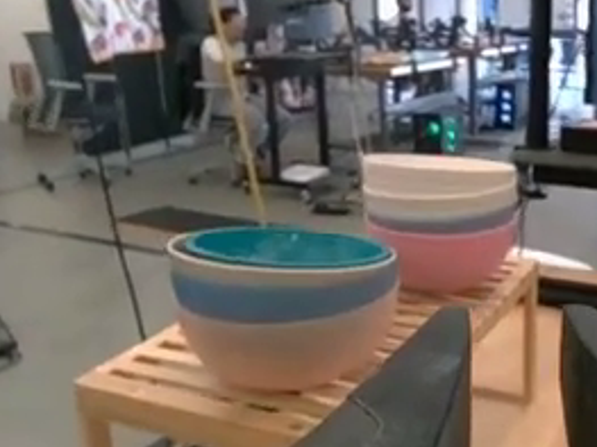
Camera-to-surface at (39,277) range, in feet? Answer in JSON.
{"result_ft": 12.8}

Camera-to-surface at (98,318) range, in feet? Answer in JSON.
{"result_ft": 11.0}

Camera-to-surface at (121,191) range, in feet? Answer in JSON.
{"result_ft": 17.6}

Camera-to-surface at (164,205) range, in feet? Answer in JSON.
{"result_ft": 16.3}

